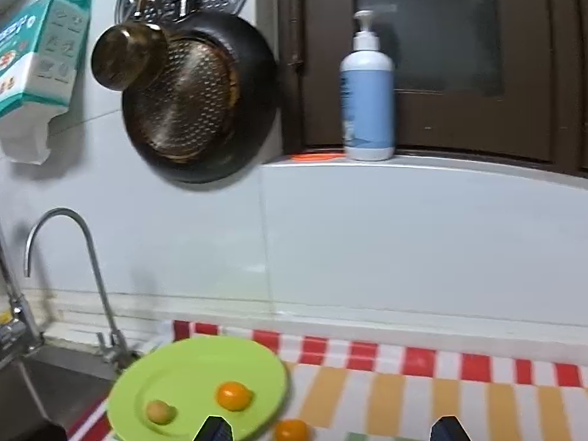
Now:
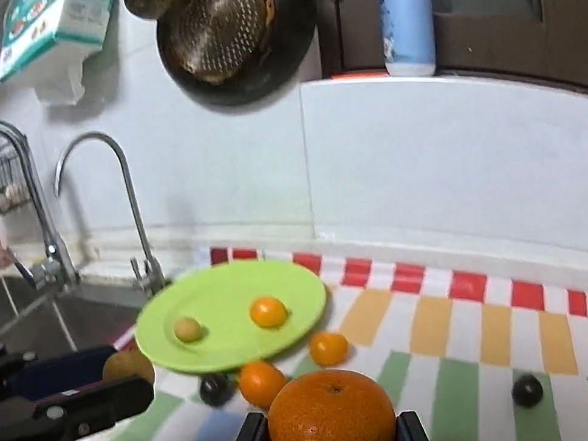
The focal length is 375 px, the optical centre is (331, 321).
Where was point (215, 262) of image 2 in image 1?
[178, 337]
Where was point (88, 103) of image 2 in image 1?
[53, 161]
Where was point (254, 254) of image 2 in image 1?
[216, 330]
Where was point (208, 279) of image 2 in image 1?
[173, 357]
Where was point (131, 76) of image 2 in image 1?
[96, 139]
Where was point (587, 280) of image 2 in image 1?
[534, 349]
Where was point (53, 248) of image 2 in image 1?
[18, 309]
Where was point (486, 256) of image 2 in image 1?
[437, 333]
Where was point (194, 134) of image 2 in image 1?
[156, 207]
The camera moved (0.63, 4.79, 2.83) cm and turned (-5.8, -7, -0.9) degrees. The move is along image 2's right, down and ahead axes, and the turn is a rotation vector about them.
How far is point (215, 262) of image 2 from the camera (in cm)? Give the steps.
Match in image 1: (178, 337)
Lens distortion: too large to triangulate
Depth ≈ 52.4 cm
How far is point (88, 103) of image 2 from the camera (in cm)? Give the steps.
Match in image 1: (53, 161)
Lens distortion: too large to triangulate
Depth ≈ 45.6 cm
